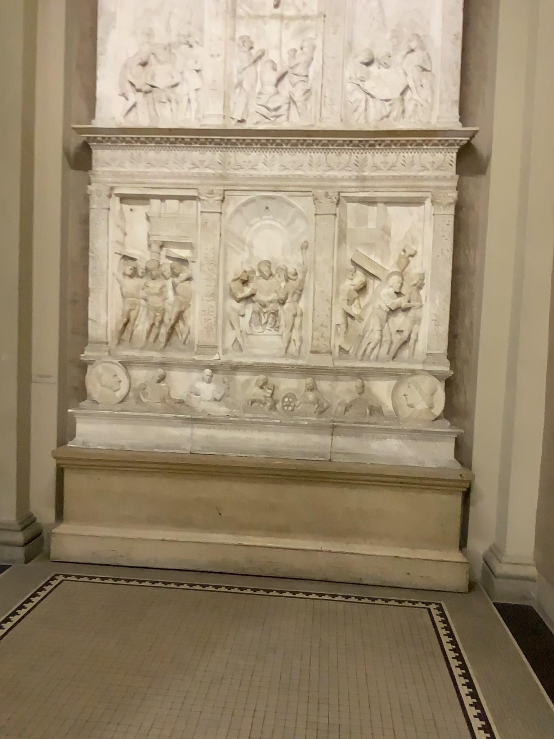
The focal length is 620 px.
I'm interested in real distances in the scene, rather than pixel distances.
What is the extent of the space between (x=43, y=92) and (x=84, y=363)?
1.85m

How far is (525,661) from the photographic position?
3.08m

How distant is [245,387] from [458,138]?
7.01ft

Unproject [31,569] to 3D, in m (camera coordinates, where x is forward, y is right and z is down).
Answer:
(3.96, -1.59, 1.30)

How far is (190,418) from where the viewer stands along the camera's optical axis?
4184mm

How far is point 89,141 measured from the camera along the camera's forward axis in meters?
4.16

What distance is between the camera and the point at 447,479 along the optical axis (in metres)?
3.99

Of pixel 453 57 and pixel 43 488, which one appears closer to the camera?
pixel 453 57

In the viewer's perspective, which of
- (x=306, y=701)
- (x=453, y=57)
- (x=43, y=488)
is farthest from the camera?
(x=43, y=488)

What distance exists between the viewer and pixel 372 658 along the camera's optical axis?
305 cm

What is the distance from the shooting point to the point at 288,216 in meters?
4.12

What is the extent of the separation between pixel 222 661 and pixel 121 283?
2.49 meters

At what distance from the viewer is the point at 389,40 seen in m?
3.99

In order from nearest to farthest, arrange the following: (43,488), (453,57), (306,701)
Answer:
1. (306,701)
2. (453,57)
3. (43,488)

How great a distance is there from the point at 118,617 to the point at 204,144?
2.96 meters

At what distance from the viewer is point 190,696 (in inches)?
106

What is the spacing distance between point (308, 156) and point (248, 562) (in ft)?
8.84

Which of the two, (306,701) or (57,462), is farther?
(57,462)

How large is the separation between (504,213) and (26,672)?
3733mm

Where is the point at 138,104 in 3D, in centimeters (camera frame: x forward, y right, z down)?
(413, -94, -177)

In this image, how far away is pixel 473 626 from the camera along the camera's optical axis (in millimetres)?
3426

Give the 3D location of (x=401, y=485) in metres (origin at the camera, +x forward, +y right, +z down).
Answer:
(4.01, 0.80, 0.77)

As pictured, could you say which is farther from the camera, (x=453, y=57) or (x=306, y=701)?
(x=453, y=57)
